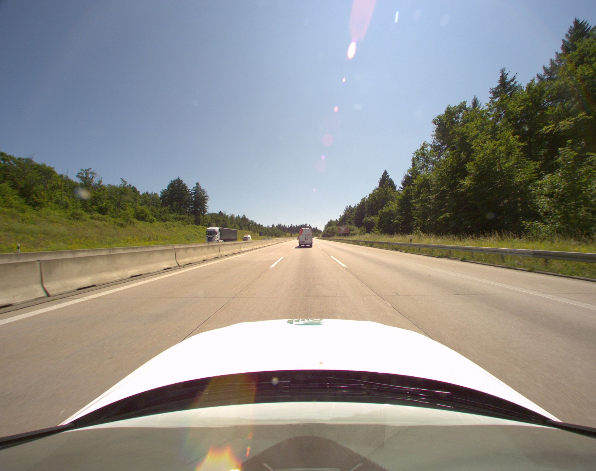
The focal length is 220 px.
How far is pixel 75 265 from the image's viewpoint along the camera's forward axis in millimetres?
6789

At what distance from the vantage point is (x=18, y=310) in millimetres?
4774

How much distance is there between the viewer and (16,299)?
207 inches

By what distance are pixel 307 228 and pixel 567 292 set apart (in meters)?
24.9

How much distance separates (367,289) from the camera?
20.5 ft

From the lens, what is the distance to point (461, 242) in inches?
611

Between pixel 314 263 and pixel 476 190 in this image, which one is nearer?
pixel 314 263

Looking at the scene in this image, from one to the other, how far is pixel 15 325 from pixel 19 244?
90.4 feet

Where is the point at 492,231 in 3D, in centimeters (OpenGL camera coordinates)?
(1876, 29, -2194)

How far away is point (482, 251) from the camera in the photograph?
39.1 feet

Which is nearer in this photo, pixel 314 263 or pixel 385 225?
pixel 314 263

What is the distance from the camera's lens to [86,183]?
250 feet

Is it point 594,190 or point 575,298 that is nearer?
point 575,298

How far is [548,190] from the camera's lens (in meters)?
13.4

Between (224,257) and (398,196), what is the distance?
5684 cm

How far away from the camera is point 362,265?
11.0m

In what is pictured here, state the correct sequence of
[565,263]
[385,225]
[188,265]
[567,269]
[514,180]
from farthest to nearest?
[385,225] > [514,180] > [188,265] > [565,263] > [567,269]

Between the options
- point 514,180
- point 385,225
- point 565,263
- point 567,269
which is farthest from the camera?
point 385,225

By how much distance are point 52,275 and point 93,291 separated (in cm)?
107

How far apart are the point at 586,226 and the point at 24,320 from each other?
857 inches

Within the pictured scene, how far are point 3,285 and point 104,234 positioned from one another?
41021mm

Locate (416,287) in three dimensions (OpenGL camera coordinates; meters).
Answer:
(3.25, -1.49, -6.37)

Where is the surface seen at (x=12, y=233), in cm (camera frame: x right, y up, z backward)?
(-3349, 8, -2583)
